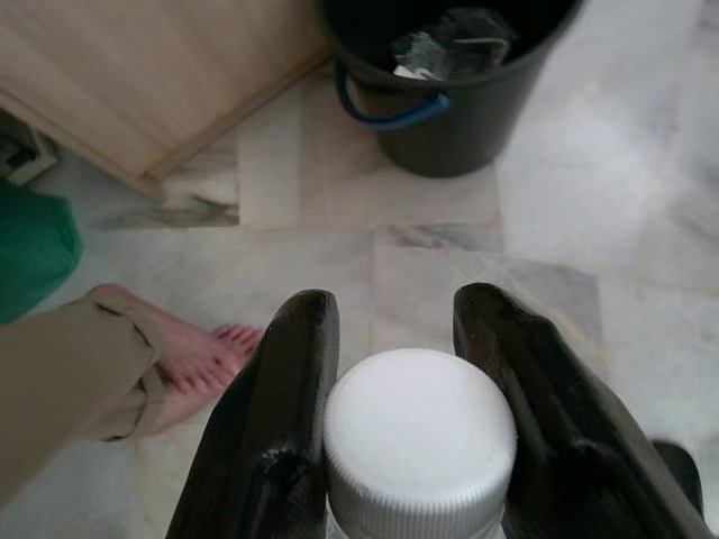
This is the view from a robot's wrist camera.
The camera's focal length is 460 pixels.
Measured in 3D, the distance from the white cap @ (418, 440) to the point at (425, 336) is 0.617 metres.
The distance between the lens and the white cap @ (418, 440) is 0.062 metres.
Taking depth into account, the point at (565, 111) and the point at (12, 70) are 0.736 metres apart.
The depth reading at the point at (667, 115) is 0.672 metres.
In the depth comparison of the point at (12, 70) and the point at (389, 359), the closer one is the point at (389, 359).
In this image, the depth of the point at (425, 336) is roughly 0.667 metres.
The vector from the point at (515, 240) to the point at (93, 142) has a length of 0.648 metres.
